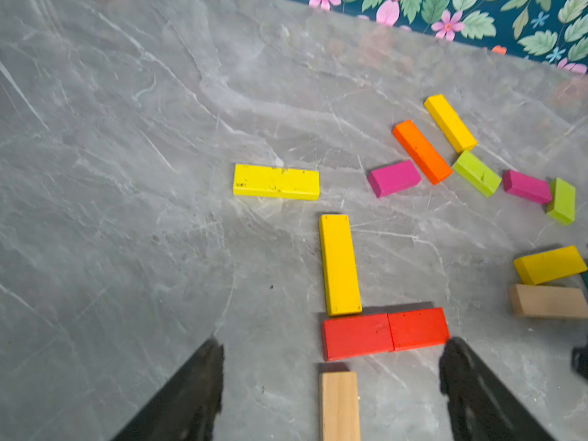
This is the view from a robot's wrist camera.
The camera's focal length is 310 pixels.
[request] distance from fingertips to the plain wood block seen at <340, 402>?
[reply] 18.5 cm
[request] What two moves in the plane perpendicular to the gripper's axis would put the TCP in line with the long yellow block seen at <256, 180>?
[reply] Left: 8.5 cm; down: 6.0 cm
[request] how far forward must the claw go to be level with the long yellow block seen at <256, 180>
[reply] 22.3 cm
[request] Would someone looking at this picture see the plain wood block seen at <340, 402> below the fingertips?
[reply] Yes
